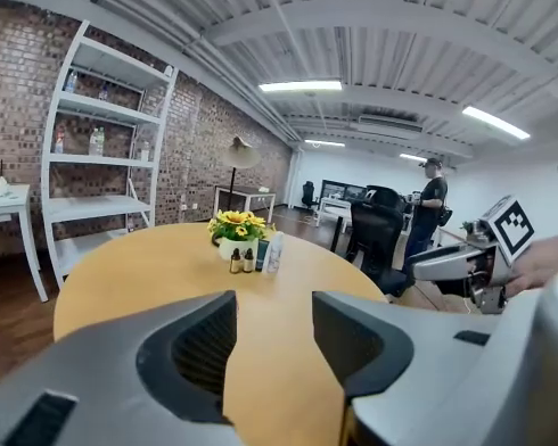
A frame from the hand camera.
How far off is pixel <215, 68> from whoever took this picture? (Unit: inches) Round it.
74 inches
Would pixel <196, 270> be farther from the viewpoint than pixel <279, 62>?
nope
Find the depth of pixel <288, 305>. (Unit: inches) Round it.
17 inches
